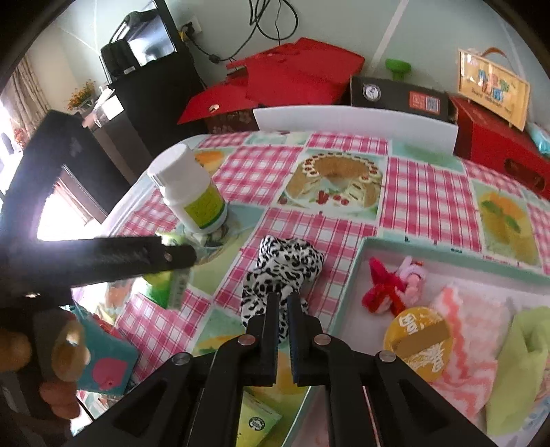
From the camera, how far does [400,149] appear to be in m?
0.246

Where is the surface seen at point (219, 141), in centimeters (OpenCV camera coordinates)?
(-12.0, -20.4, 38.2)

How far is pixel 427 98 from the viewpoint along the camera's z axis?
0.730 ft

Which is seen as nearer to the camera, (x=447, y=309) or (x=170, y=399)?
(x=170, y=399)

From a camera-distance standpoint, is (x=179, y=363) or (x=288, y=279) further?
(x=288, y=279)

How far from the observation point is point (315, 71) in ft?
0.965

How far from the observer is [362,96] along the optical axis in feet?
0.894

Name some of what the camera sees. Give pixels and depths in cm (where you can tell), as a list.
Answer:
- pink-and-white zigzag cloth (471,330)
- teal box (107,361)
- light green cloth (523,364)
- tray (358,272): 15.2 cm

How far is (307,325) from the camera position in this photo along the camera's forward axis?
0.093 m

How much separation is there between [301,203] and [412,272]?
0.141 metres

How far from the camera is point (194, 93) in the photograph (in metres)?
0.564

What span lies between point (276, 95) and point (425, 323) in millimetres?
437

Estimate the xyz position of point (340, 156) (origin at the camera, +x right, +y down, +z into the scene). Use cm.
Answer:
(8.4, -11.6, 26.2)

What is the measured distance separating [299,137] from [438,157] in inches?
8.72

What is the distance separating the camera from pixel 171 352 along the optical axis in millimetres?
166

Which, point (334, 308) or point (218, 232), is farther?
point (218, 232)

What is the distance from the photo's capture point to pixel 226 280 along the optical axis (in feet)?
0.654

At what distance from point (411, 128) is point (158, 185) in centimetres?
37.5
